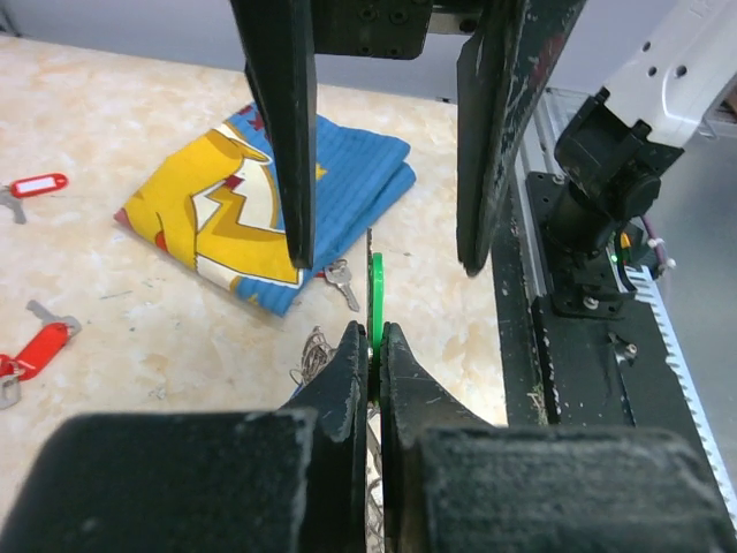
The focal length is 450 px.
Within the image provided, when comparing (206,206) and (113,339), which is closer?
(113,339)

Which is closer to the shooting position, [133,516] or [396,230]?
[133,516]

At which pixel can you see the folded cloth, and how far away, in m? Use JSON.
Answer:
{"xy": [265, 207], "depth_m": 0.425}

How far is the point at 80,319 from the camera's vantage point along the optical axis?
35.9 cm

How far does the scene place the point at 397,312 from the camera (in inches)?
15.73

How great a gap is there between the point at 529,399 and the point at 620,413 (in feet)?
0.233

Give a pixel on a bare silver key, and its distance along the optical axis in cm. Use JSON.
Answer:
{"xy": [340, 281], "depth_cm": 40.8}

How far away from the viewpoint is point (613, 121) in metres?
0.348

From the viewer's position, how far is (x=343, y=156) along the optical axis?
479 mm

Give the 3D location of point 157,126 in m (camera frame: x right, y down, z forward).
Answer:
(-0.251, -0.174, 0.515)

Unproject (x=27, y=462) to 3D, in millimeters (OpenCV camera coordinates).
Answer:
(-229, 122, 293)

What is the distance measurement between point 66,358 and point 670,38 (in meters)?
0.491

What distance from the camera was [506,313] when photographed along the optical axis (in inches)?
16.99

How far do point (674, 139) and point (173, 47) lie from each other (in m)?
0.650

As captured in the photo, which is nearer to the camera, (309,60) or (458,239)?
(309,60)

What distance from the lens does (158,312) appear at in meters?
0.371

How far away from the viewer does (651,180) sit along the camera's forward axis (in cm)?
34.6

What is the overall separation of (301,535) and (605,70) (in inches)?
29.87

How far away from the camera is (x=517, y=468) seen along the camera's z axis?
0.032m
